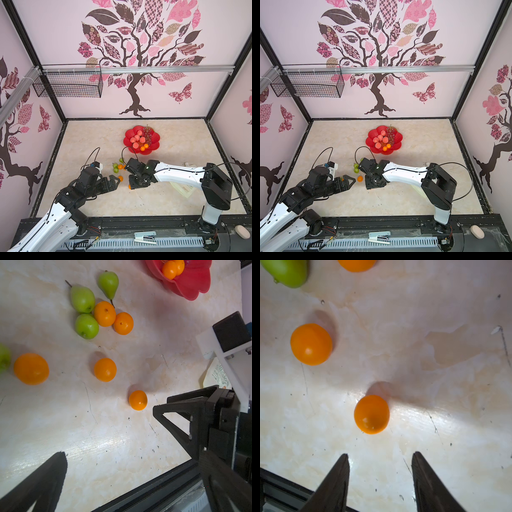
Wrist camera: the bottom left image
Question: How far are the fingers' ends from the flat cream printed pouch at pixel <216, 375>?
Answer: 420 mm

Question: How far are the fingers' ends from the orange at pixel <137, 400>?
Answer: 143 mm

